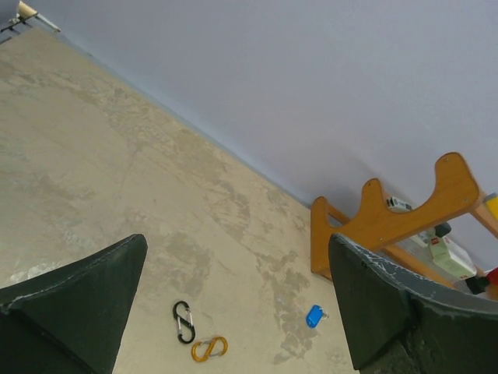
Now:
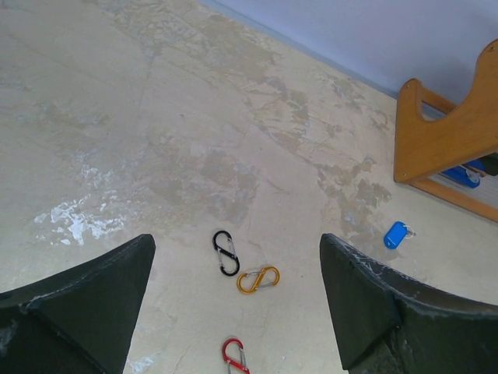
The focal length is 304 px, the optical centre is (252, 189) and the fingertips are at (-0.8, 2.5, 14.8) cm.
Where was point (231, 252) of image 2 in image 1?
[188, 321]
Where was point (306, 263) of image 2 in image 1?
[248, 336]
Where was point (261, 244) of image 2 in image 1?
[212, 316]
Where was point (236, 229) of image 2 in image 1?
[193, 301]
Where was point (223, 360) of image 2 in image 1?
out of view
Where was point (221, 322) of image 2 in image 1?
out of view
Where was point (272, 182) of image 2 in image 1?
[222, 264]
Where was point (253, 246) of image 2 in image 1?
[206, 317]
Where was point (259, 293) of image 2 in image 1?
[210, 362]
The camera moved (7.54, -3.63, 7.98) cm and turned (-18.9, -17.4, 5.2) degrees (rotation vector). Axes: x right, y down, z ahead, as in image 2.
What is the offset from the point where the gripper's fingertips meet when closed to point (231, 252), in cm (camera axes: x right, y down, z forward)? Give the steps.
In image 1: (188, 321)
Lens distortion: small
Without the rotation = (188, 321) rotated by (18.9, 17.4, -5.2) degrees = (290, 213)
Shift in x = 290 - 231 = 59 px
Pixels from centre = 290 - 252 = 38 px
Depth = (focal length * move right - pixels from centre * move ahead) / shift = (304 * 7.54 - 38 * 7.98) / 59 = (2292.16 - 303.24) / 59 = 1988.92 / 59 = 33.7 cm
Right of the camera = (x - centre x) * depth / focal length = (231 - 252) * 33.7 / 304 = -2.3 cm
Down from the camera = (y - centre y) * depth / focal length = (252 - 189) * 33.7 / 304 = 7.0 cm
From the fingertips = (right, down, depth) - fingertips = (-2.3, 7.0, 33.7) - (-0.8, 2.5, 14.8) = (-1.5, 4.5, 18.9) cm
If I closed now, would that point be between the fingertips? no
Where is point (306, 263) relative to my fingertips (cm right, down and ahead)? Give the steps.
In image 1: (248, 336)
Lens distortion: small
Without the rotation = (248, 336) rotated by (18.9, 17.4, -5.2) degrees = (348, 225)
Shift in x = 348 - 306 = 42 px
Pixels from centre = 348 - 252 = 96 px
Depth = (focal length * move right - pixels from centre * move ahead) / shift = (304 * 7.54 - 96 * 7.98) / 42 = (2292.16 - 766.08) / 42 = 1526.08 / 42 = 36.3 cm
Right of the camera = (x - centre x) * depth / focal length = (306 - 252) * 36.3 / 304 = 6.4 cm
Down from the camera = (y - centre y) * depth / focal length = (263 - 189) * 36.3 / 304 = 8.8 cm
From the fingertips = (right, down, depth) - fingertips = (6.4, 8.8, 36.3) - (-0.8, 2.5, 14.8) = (7.2, 6.3, 21.5) cm
If I closed now, would that point be between the fingertips? no
